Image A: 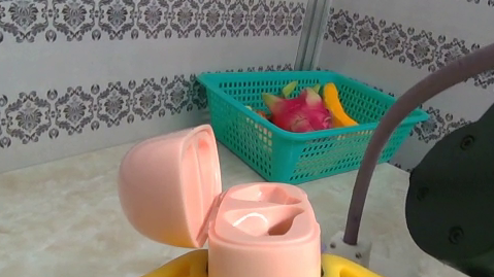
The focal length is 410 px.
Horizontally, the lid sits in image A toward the left.
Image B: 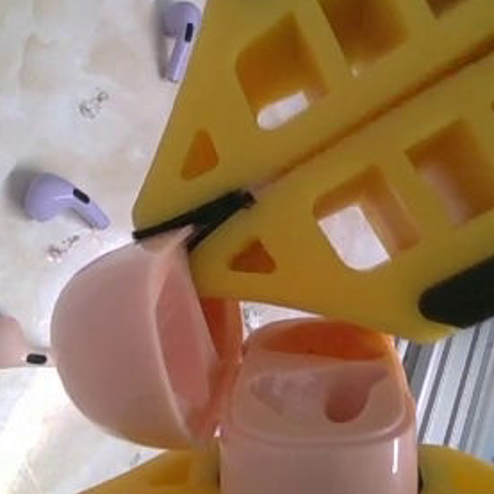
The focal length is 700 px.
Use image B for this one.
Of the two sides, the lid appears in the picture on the left.
